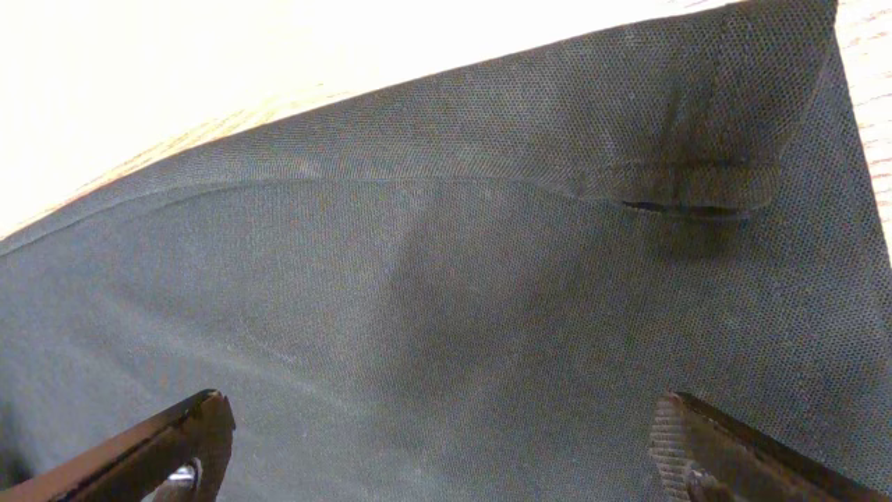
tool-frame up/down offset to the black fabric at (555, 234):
up by 0.018 meters
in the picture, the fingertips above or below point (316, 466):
above
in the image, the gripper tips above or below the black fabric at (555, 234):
below
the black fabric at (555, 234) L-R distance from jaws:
right by 0.034 meters
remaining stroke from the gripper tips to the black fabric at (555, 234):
0.055 meters
